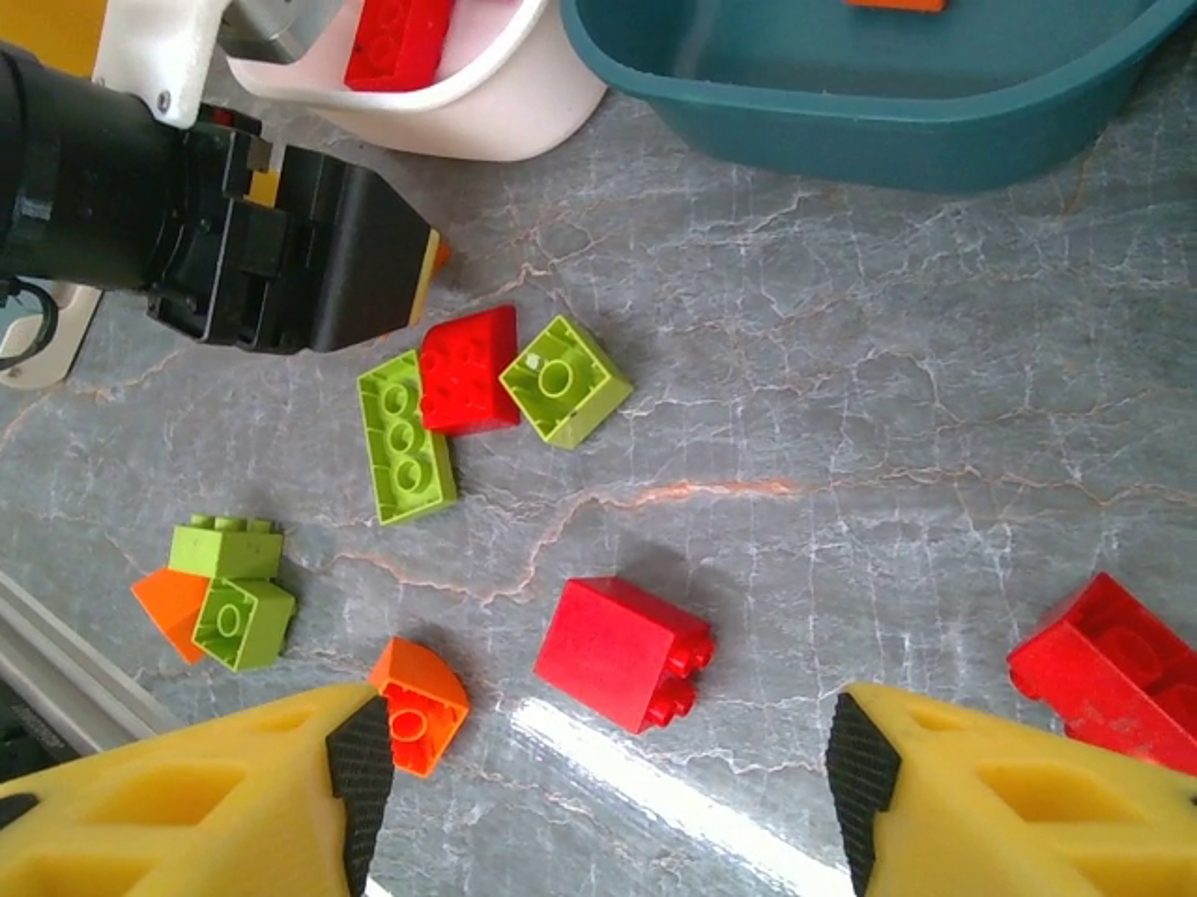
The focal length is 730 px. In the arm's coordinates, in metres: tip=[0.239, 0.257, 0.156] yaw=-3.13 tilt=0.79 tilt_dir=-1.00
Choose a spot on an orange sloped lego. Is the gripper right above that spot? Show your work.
Orange sloped lego: at (418, 683)
Going straight down, the gripper lands at: (833, 643)
Gap right in the image ≈ -0.137 m
Gap up in the image ≈ -0.015 m
Image right, in the arm's axes = (cos(yaw), sin(yaw)) = (cos(-3.13), sin(-3.13)) = (-1.000, -0.012)
Image up, in the arm's axes = (-sin(yaw), cos(yaw)) = (0.012, -1.000)
Move = gap right * image right + gap up * image up = -0.137 * (-1.000, -0.012) + (-0.015) * (0.012, -1.000) = (0.137, 0.017) m
Target = tip + move = (0.239, 0.257) + (0.137, 0.017) = (0.376, 0.274) m
Distance to move = sqrt(0.137^2 + 0.017^2) = 0.138 m
Lined up (within 0.02 m)? 0.138 >= 0.02, so no
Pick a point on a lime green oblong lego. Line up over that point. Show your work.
Lime green oblong lego: at (563, 382)
Going straight down, the gripper lands at: (833, 643)
Gap right in the image ≈ -0.083 m
Gap up in the image ≈ 0.087 m
Image right, in the arm's axes = (cos(yaw), sin(yaw)) = (cos(-3.13), sin(-3.13)) = (-1.000, -0.012)
Image up, in the arm's axes = (-sin(yaw), cos(yaw)) = (0.012, -1.000)
Move = gap right * image right + gap up * image up = -0.083 * (-1.000, -0.012) + 0.087 * (0.012, -1.000) = (0.084, -0.086) m
Target = tip + move = (0.239, 0.257) + (0.084, -0.086) = (0.323, 0.171) m
Distance to move = sqrt(0.084^2 + (-0.086)^2) = 0.120 m
Lined up before moving (within 0.02 m)? 0.120 >= 0.02, so no
